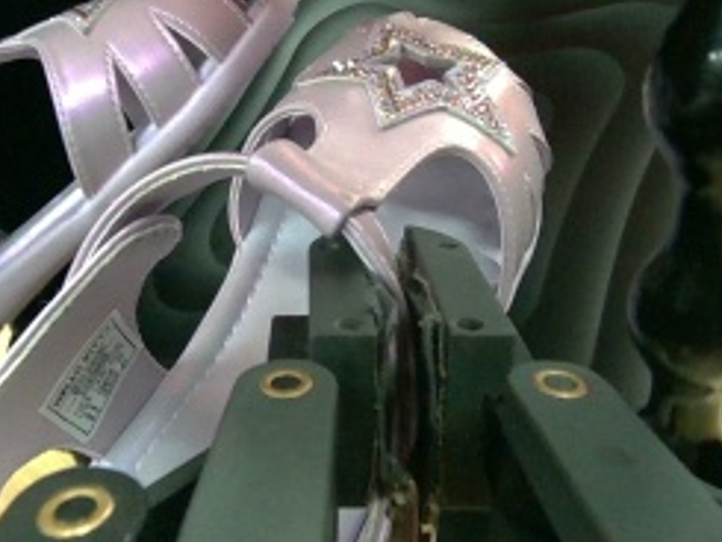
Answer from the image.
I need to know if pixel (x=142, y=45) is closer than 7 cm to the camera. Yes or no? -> no
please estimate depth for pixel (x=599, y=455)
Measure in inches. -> Pixel (x=599, y=455) sits about 2.5 in away.
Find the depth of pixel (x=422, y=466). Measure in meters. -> Its depth is about 0.088 m.
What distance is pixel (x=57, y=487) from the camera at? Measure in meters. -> Roughly 0.060 m.
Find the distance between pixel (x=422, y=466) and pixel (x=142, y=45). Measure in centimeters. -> I get 13.4 cm.
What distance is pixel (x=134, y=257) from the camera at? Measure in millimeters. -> Approximately 162 mm.
